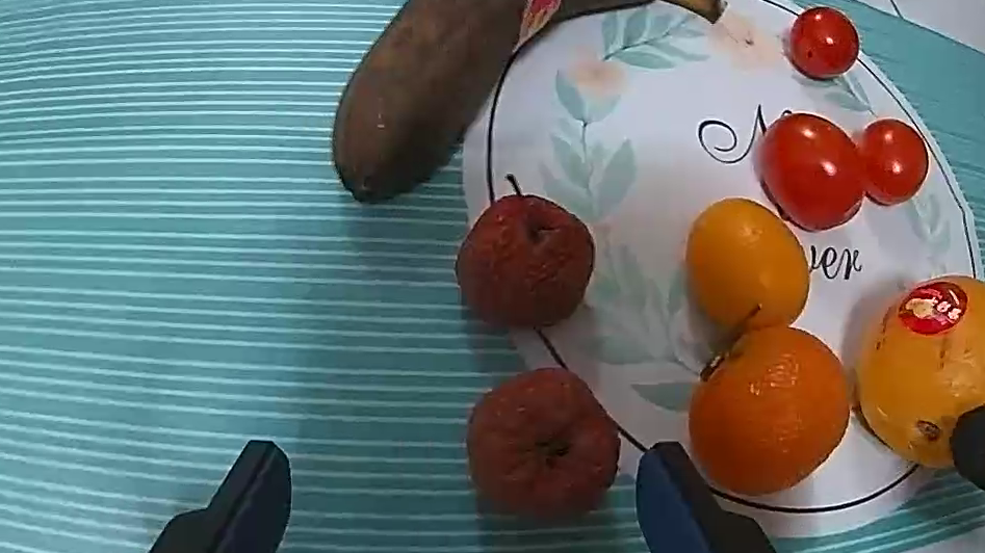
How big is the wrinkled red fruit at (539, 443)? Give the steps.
Actual size ≈ 3.1 cm
Opposite edges: (466, 443), (619, 443)
Size in the image = 619 - 466 = 153 px
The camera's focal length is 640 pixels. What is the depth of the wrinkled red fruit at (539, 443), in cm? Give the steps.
Distance from the camera = focal length * actual size / size in the image = 640 * 3.1 / 153 = 13.0 cm
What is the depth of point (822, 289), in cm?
17.2
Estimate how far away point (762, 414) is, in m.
0.121
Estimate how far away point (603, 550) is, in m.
0.139
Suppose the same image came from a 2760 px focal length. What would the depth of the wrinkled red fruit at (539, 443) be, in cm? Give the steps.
Distance from the camera = focal length * actual size / size in the image = 2760 * 3.1 / 153 = 55.9 cm
